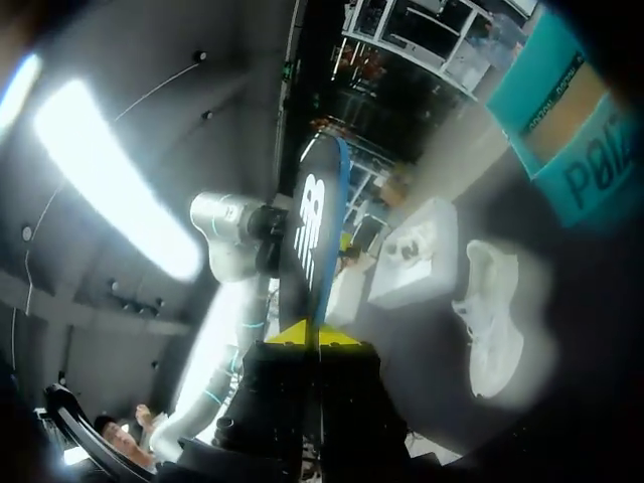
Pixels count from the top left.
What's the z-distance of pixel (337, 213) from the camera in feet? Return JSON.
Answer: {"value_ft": 0.3}
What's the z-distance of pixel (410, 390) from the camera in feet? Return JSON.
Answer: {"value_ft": 1.4}
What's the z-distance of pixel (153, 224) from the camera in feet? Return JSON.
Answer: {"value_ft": 4.3}
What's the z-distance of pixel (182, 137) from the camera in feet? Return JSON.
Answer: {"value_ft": 6.9}
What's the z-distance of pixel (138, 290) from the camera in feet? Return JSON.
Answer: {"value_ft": 8.3}
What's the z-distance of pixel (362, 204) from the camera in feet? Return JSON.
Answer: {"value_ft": 13.3}
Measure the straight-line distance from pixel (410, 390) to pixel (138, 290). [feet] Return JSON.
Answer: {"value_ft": 12.5}
